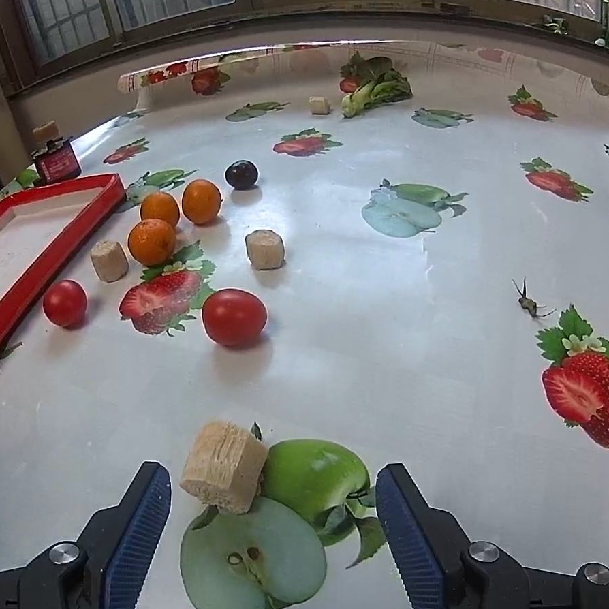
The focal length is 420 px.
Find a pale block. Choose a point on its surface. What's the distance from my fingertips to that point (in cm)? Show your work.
Where the fingertips would meet: pixel (274, 478), depth ≈ 12.9 cm
Pale block: pixel (223, 466), depth ≈ 15.6 cm
Ahead = object depth - fingertip depth = 15.6 - 12.9 = 2.7 cm
Right of the fingertips ≈ -1.9 cm
Down from the fingertips ≈ 0.3 cm
Straight-line distance = √(ahead² + right² + down²) = √(2.7² + (-1.9)² + 0.3²) = 3.3 cm
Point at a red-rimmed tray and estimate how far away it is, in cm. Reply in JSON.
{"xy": [60, 214], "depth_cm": 40.1}
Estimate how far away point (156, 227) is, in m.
0.280
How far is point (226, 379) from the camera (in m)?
0.215
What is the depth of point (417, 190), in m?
0.313
